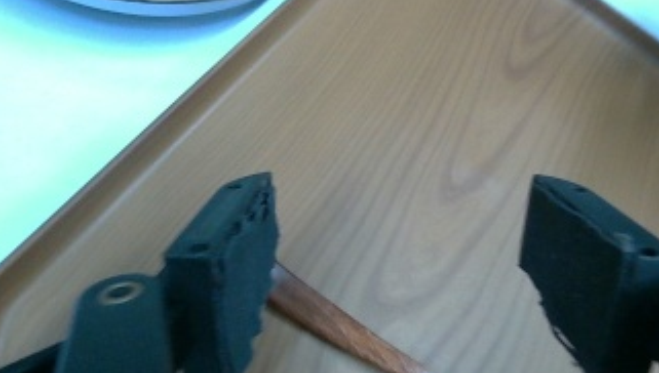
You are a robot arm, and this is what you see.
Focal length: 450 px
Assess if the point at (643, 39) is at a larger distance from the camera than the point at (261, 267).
yes
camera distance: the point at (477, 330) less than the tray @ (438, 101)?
yes
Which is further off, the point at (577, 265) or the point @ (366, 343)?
The point @ (366, 343) is the more distant one.
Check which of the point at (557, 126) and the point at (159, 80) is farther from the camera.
It's the point at (557, 126).
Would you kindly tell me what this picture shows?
A dark gripper is held over a wood-grained, tray-like surface with a slim brown wooden item on it, and part of a rounded grey object is visible on the pale surface beyond.
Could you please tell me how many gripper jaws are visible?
Two gripper jaws.
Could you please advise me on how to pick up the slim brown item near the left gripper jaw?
Close the jaws gently across its narrow width, then lift it slowly so it doesn't slip.
